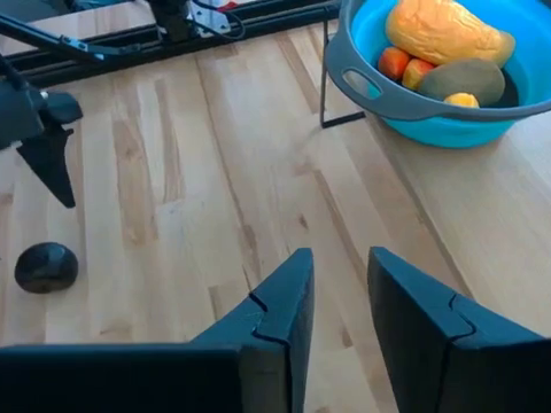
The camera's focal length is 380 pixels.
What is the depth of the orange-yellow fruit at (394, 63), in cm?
35.3
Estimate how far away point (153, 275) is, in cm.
43.0
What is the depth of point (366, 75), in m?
0.262
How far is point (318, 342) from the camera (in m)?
0.392
